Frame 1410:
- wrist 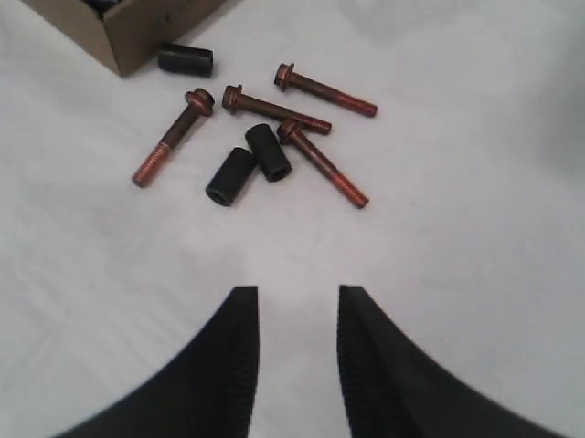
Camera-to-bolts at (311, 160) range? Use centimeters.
roughly 28.5 cm

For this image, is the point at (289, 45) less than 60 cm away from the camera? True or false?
true

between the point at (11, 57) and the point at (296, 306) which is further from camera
the point at (11, 57)

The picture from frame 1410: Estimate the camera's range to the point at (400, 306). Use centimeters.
roughly 26.0 cm

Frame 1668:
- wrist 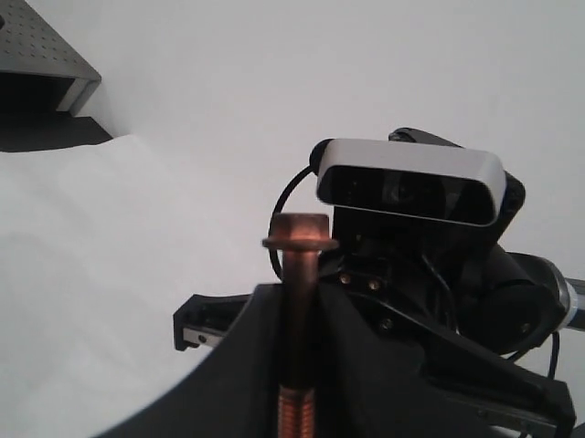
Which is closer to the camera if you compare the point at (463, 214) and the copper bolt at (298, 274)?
the copper bolt at (298, 274)

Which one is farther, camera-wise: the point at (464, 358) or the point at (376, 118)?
the point at (376, 118)

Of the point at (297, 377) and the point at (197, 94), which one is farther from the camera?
the point at (197, 94)

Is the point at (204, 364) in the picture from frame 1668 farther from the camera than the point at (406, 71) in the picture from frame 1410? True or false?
false

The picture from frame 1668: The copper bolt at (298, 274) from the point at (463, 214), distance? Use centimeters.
roughly 8.6 cm

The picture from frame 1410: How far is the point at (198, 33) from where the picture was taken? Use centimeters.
roughly 32.5 cm

